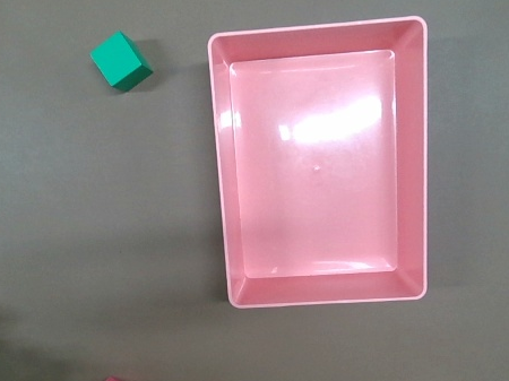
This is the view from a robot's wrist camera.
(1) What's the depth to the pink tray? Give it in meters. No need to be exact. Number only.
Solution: 0.58
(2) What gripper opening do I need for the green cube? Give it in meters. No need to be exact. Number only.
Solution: 0.05
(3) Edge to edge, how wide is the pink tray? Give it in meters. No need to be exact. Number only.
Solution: 0.24
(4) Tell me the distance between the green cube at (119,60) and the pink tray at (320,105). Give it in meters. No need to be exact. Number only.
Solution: 0.26
